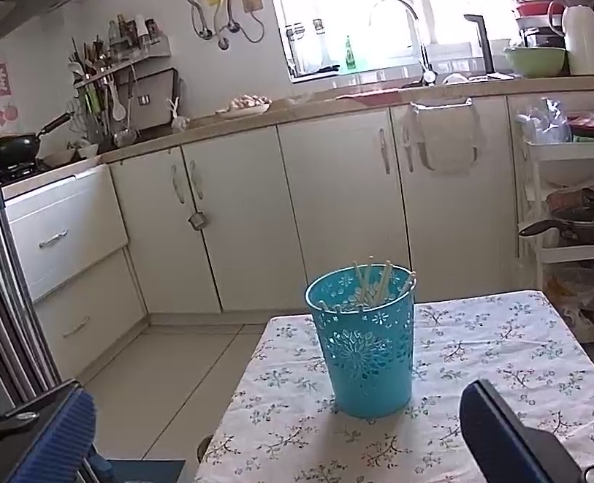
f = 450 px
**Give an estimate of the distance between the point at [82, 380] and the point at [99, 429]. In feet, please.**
1.0 feet

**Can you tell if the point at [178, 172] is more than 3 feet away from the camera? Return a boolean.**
True

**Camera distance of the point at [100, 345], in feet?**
5.1 feet

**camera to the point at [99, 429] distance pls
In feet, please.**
4.0 feet

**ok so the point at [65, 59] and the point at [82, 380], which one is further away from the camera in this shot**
The point at [65, 59]

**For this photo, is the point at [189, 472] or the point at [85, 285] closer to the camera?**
The point at [189, 472]

